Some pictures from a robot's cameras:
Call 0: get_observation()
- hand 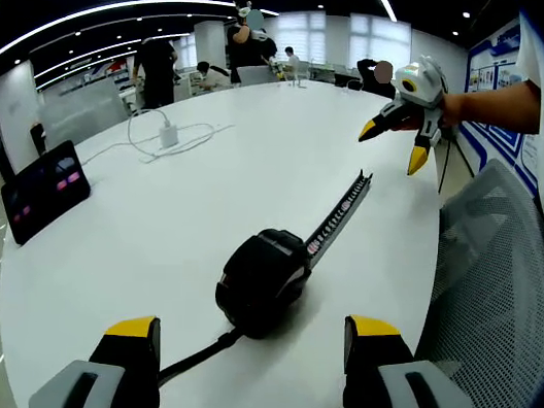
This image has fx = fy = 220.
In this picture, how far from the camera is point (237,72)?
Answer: 142.3 centimetres
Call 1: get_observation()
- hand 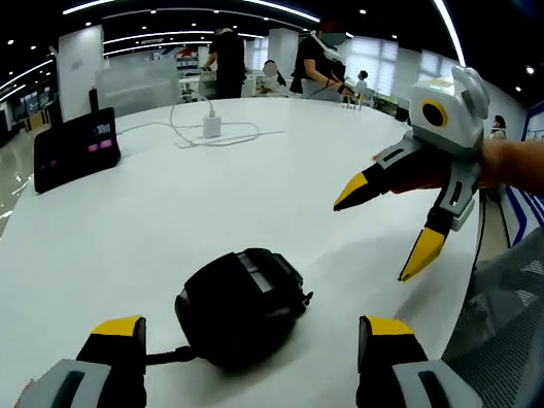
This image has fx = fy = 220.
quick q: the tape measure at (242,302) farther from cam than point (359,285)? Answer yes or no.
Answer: no
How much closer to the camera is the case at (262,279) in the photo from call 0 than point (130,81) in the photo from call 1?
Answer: 66.3 centimetres
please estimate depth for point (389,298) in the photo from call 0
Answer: 20.6 centimetres
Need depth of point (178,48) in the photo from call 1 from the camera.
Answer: 486.4 centimetres
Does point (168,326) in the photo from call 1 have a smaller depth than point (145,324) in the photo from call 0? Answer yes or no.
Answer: no
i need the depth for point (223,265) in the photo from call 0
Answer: 24.1 centimetres
